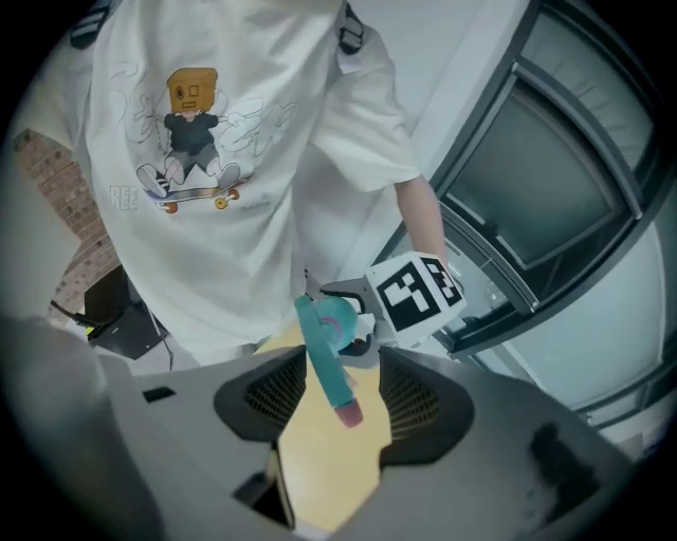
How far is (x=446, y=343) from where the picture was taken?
107.6cm

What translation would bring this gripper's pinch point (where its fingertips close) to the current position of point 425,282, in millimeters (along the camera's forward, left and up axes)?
(19, -78, 43)

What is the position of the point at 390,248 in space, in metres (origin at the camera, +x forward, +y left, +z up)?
(0.990, -0.317, 0.145)

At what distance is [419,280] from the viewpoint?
13.0 cm

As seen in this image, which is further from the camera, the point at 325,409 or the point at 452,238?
the point at 452,238

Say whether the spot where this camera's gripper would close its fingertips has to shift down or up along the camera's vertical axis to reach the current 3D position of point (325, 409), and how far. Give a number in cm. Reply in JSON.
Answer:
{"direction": "down", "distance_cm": 37.0}

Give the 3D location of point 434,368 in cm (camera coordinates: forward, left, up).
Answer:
(6.8, -4.8, -5.0)

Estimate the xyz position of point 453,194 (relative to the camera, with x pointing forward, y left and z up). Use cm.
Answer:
(82.9, -70.6, 48.4)

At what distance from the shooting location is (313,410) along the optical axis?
15.22 inches

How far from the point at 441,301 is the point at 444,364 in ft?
0.192

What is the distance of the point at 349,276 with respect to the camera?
0.937 metres

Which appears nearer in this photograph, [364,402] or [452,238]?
[364,402]

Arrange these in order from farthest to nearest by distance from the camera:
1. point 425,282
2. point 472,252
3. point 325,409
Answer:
point 472,252
point 325,409
point 425,282

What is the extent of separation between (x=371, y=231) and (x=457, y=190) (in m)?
0.675

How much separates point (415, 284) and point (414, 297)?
0.011m

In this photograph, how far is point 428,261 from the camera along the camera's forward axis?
0.145m

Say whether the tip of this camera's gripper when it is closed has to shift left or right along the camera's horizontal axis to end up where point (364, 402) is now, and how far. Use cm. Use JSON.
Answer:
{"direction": "right", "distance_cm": 8.3}

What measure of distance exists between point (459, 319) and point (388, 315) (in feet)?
4.523

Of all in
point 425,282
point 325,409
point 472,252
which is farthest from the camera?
point 472,252

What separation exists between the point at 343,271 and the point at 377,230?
35.4 centimetres

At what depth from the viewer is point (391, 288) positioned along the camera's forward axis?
15.2 centimetres

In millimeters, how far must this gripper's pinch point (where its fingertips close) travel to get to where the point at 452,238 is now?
859

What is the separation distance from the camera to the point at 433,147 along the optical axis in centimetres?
37.6

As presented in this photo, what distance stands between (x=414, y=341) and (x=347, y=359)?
0.120m

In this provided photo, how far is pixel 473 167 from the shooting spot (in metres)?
0.639

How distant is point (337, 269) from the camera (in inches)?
38.05
